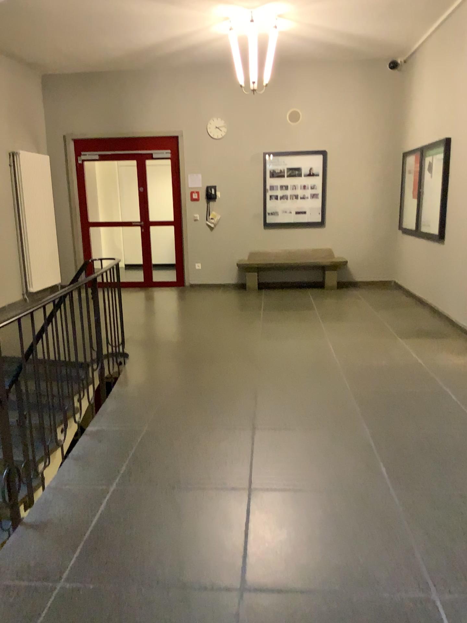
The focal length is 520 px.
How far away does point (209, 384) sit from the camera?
402cm

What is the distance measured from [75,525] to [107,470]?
19.5 inches

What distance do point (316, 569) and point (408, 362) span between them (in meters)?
2.78

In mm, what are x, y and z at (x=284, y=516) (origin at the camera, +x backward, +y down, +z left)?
(-2340, 958, -236)

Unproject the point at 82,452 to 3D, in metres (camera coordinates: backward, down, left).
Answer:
(-2.99, 0.86, 0.87)

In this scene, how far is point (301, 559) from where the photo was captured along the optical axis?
2053 mm

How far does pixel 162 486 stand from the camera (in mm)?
2604

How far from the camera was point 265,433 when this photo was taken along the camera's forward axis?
3174mm

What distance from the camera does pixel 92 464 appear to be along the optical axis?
9.34ft

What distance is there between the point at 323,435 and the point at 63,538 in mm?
1587

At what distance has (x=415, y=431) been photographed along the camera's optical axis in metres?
3.16

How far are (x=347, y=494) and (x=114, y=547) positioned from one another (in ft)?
3.66

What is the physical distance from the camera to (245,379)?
13.5 feet

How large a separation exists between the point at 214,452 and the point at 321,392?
3.91 feet

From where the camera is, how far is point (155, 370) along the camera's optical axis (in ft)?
14.4

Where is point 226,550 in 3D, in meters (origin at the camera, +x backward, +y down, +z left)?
(-2.12, 1.01, 0.03)

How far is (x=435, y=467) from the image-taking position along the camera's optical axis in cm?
273
